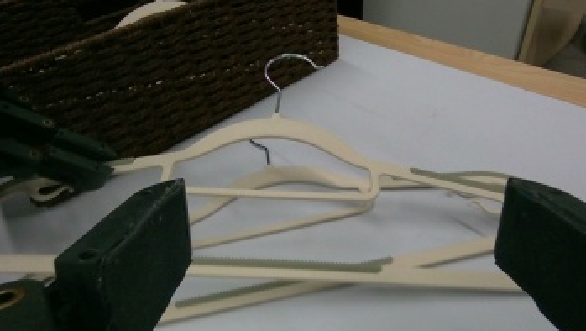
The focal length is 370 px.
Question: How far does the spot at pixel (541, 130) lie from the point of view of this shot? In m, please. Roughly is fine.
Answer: about 0.32 meters

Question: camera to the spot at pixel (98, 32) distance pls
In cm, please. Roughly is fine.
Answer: about 52 centimeters

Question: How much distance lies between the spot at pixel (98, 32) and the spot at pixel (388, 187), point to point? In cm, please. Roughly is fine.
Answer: about 46 centimeters

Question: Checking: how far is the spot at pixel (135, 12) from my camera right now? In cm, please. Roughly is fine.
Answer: about 50 centimeters

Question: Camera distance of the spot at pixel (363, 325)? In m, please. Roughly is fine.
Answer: about 0.22 meters

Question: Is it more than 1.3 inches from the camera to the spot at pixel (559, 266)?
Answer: yep

